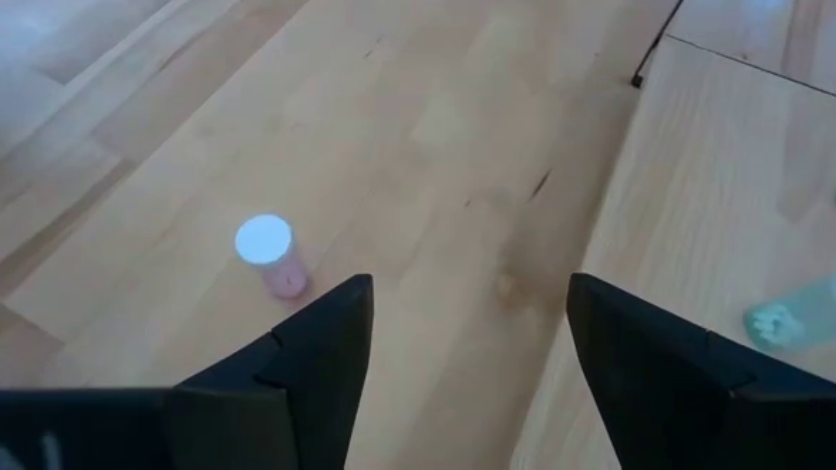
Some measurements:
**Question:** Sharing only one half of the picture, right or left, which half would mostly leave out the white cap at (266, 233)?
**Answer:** Right

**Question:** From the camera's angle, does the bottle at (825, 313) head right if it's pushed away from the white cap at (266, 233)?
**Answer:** Yes

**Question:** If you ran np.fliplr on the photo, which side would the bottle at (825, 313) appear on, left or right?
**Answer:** Left

